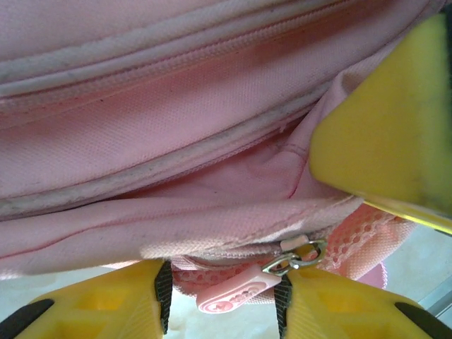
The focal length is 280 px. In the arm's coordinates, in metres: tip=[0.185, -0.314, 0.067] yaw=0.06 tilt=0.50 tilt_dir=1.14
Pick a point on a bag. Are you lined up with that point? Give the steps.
Bag: pixel (159, 119)
Going straight down, the gripper lands at: (223, 273)
Offset right in the picture ~ -0.021 m
Offset up in the picture ~ 0.048 m
Picture right, in the arm's axes = (cos(yaw), sin(yaw)) = (cos(0.06), sin(0.06)) = (0.998, 0.060)
Picture up, in the arm's axes = (-sin(yaw), cos(yaw)) = (-0.060, 0.998)
Move = offset right * picture right + offset up * picture up = -0.021 * (0.998, 0.060) + 0.048 * (-0.060, 0.998) = (-0.024, 0.047) m
Goal = tip + move = (0.185, -0.314) + (-0.024, 0.047) = (0.161, -0.267) m
Length of the move = sqrt((-0.024)**2 + 0.047**2) = 0.053 m
Lined up (within 0.02 m)? 0.053 >= 0.02, so no
